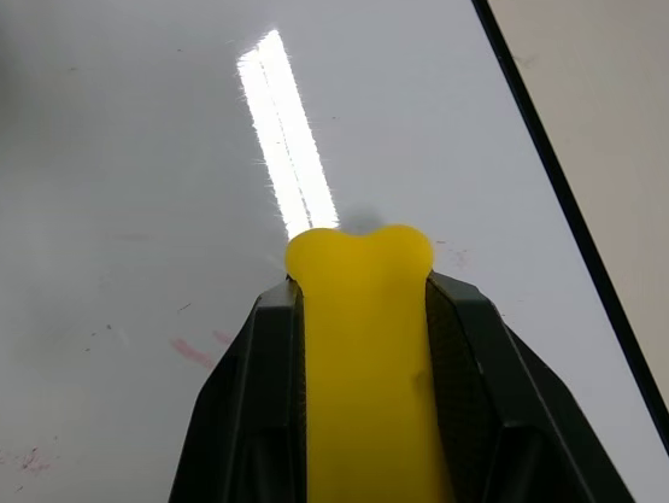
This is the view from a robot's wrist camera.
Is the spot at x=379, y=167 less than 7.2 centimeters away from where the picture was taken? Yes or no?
no

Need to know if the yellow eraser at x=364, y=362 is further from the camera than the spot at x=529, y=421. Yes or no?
yes

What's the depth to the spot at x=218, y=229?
That's 12.1 centimeters.

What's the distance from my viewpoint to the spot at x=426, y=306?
9.2 centimeters or so.

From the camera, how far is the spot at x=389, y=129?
That's 12.9 centimeters.

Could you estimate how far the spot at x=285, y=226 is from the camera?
Estimated at 12.4 centimeters.

